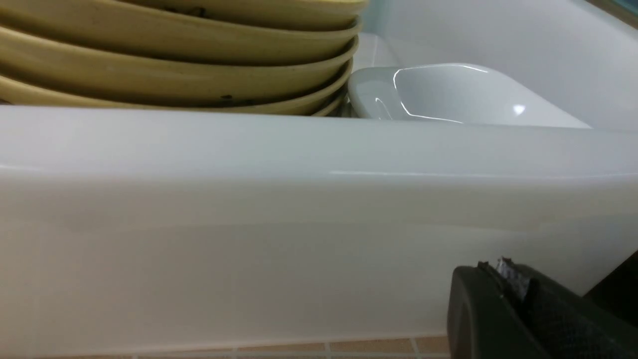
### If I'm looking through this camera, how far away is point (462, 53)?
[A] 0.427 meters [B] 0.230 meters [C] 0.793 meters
A

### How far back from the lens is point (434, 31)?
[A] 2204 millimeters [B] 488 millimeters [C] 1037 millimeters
B

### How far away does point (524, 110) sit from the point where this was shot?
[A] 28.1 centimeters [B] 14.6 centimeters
A

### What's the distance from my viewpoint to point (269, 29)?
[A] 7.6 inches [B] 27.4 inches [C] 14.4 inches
A

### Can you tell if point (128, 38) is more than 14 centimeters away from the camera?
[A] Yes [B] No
A

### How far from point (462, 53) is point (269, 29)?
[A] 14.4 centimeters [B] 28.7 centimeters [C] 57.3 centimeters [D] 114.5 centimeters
B

